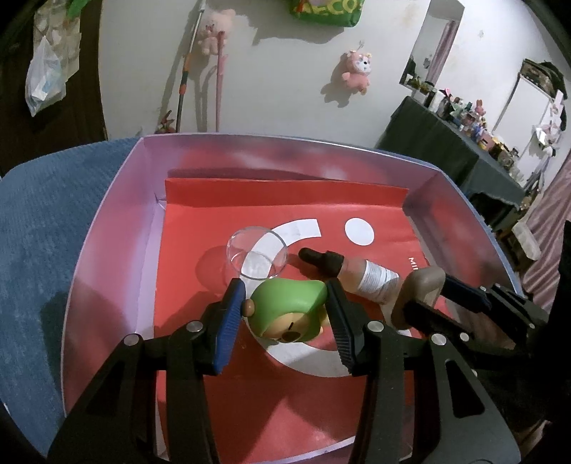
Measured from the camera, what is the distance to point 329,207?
8.51 inches

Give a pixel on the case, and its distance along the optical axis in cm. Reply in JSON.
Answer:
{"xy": [421, 296], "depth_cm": 12.3}

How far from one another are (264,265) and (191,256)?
0.187 feet

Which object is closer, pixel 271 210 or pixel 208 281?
pixel 208 281

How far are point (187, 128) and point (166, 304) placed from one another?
49.73 inches

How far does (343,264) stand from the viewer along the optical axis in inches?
6.13

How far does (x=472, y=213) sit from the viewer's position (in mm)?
173

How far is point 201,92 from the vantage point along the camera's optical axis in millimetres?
954

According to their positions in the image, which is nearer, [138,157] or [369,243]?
[138,157]

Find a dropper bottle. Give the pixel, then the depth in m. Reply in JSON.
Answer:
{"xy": [357, 275], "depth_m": 0.151}

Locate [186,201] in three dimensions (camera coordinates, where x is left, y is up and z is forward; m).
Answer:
(0.084, 0.023, 0.177)

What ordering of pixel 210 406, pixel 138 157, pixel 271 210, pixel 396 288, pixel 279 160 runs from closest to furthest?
pixel 210 406, pixel 138 157, pixel 396 288, pixel 279 160, pixel 271 210

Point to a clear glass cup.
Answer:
(257,257)

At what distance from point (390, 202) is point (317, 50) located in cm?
108.6

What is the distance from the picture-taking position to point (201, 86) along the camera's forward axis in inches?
36.59

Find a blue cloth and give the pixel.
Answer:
[39, 232]

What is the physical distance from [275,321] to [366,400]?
58 millimetres

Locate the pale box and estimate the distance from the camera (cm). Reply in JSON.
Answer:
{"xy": [118, 200], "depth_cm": 10.5}

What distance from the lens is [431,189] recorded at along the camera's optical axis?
0.739 ft

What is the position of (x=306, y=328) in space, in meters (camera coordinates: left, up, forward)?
(-0.012, -0.051, 0.103)

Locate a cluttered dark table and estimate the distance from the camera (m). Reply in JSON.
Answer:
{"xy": [446, 143], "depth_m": 0.838}

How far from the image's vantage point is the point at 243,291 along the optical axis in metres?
0.113

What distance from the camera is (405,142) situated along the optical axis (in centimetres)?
114.1
